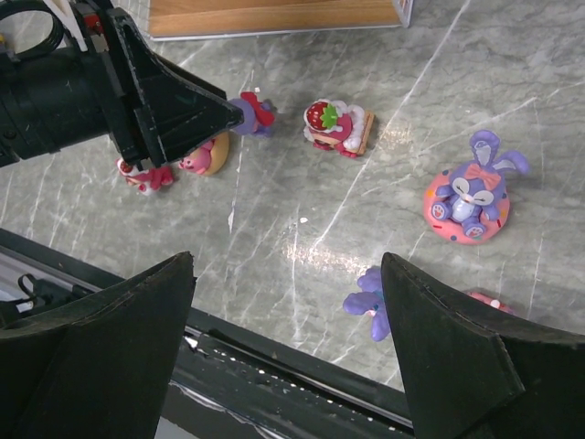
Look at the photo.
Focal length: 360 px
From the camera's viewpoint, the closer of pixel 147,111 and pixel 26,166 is pixel 147,111.
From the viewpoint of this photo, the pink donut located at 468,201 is 25.8 cm away.
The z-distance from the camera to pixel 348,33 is 32.5 cm.
